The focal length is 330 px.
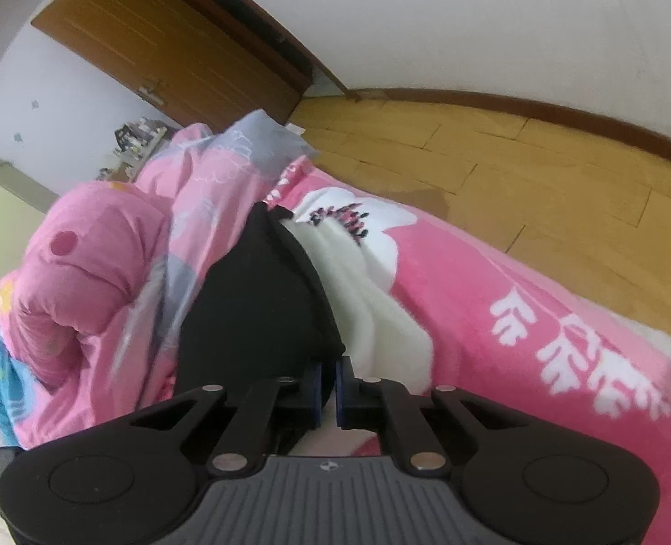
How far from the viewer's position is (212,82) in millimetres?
1829

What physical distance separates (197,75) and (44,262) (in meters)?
1.912

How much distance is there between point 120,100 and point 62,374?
201.3 cm

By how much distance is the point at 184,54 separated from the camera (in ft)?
5.421

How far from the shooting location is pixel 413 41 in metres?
0.931

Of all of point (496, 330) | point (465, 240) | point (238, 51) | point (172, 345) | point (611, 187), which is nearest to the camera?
point (496, 330)

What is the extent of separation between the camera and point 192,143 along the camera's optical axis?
0.681 m

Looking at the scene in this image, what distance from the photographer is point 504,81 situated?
2.677 ft

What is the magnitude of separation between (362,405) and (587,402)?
14.3 cm

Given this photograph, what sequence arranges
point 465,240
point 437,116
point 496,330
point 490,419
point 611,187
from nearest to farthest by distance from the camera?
point 490,419 → point 496,330 → point 465,240 → point 611,187 → point 437,116

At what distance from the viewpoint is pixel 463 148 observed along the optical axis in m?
0.978

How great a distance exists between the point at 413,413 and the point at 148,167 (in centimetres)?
84.6

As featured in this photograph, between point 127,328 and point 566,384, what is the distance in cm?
51.9

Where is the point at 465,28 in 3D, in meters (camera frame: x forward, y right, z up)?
(0.719, 0.362, 0.682)

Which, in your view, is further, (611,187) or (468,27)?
(468,27)

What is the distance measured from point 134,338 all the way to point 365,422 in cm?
46.7

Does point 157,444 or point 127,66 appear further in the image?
point 127,66

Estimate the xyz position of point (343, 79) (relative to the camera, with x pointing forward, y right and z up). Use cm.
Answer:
(157.0, 4.2, 100.5)

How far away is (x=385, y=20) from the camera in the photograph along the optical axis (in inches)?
35.64

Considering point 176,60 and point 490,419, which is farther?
point 176,60

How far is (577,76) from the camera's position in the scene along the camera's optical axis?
1.879 feet

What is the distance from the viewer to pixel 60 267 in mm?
360

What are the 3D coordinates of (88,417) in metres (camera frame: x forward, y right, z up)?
(0.387, -0.379, -0.218)
